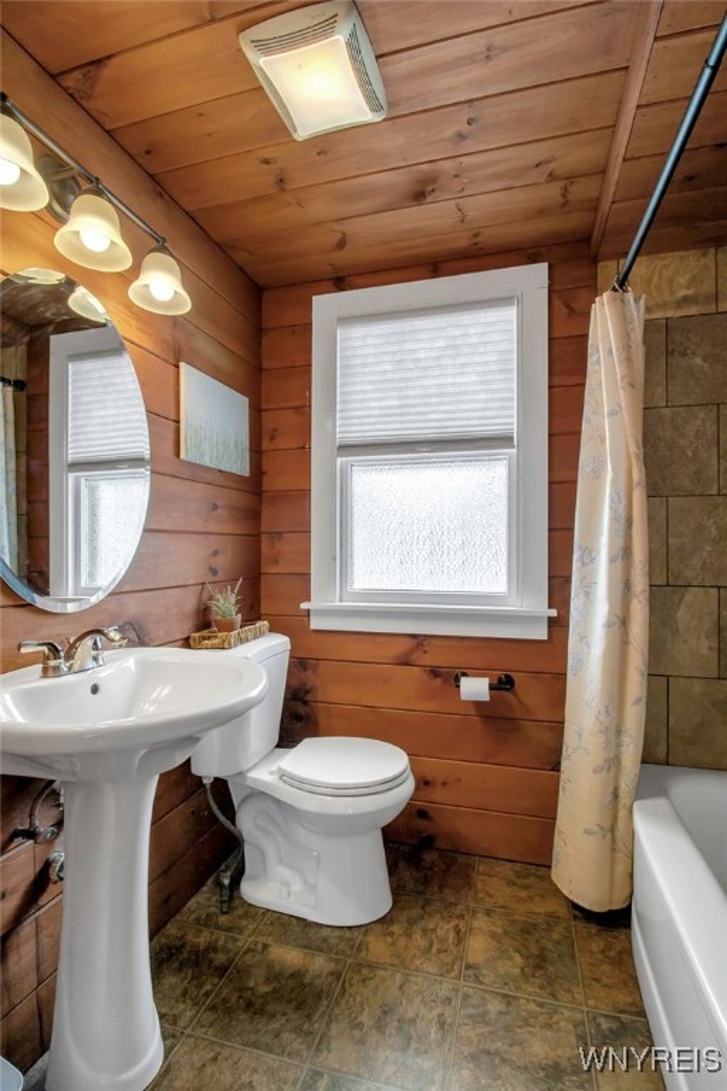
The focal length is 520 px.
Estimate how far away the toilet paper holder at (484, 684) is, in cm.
183.7
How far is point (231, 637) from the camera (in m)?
1.672
